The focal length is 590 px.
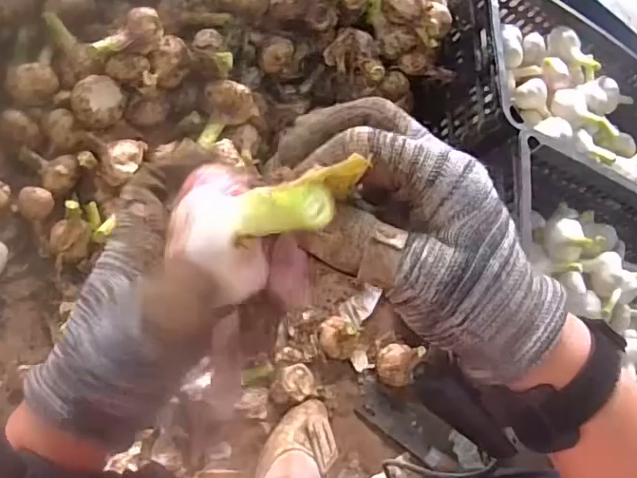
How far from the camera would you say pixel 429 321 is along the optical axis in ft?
0.701

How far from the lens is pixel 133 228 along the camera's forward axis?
252mm

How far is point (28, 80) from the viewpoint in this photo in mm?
575

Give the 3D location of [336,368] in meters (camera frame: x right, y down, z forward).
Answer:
(0.022, 0.154, 0.693)

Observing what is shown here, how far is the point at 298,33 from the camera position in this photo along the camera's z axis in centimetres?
71.4

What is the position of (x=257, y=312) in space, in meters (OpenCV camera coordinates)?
(-0.026, 0.032, 0.253)

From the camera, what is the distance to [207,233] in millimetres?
226

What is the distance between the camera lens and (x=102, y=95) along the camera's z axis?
590 mm

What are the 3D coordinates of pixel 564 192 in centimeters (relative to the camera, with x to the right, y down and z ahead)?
(34.5, -7.7, 77.0)

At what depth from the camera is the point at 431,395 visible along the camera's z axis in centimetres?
28.6

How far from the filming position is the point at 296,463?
57.9 centimetres

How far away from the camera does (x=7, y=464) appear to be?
0.215m
